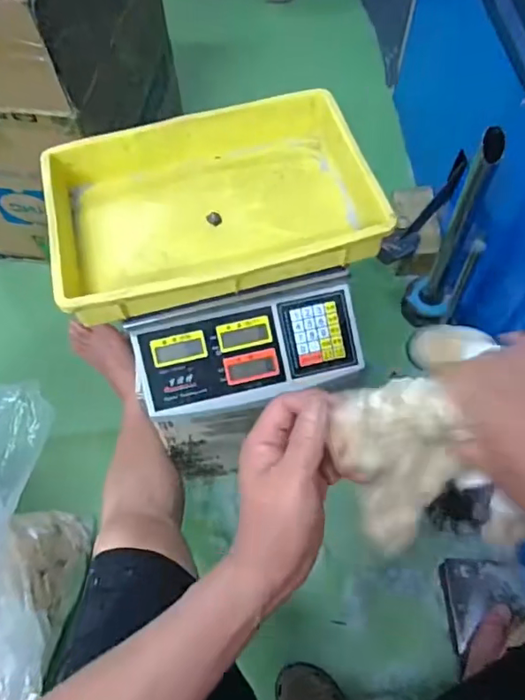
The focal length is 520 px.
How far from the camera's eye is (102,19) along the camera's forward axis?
0.922 metres

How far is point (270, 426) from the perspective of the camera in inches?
14.77

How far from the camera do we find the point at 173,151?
670 millimetres

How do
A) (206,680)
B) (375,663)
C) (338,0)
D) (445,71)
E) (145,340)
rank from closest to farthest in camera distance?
(206,680)
(145,340)
(375,663)
(445,71)
(338,0)

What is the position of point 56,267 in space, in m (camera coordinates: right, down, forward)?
(-0.213, -0.085, 0.539)

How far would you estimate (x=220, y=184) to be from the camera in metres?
0.661

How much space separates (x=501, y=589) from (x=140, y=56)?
47.61 inches

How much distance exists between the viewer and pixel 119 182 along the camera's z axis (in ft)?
2.193

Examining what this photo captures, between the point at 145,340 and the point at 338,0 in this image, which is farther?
the point at 338,0

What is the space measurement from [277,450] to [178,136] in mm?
466

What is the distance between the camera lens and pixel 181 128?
26.00 inches

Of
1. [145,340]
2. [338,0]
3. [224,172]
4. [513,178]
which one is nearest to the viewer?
[145,340]

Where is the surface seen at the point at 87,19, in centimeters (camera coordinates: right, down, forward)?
(-29.5, -55.6, 87.9)

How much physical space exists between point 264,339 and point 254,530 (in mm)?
294

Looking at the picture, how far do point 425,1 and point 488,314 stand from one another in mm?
742

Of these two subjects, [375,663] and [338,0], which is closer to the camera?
[375,663]

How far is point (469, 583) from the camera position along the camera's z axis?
0.849m

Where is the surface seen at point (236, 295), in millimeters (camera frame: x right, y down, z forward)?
(-29, -61, 584)

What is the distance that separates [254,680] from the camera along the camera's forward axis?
782mm

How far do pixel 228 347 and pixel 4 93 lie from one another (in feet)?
2.765

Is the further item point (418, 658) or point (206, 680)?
point (418, 658)

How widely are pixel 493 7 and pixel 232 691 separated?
105.9cm

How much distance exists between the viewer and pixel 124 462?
73.9 centimetres
